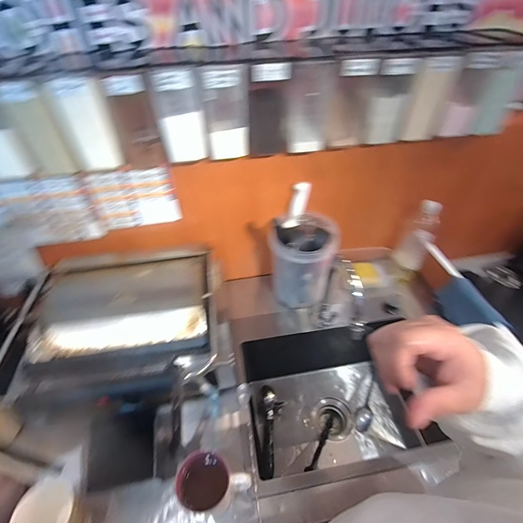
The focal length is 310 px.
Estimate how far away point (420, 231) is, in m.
0.850
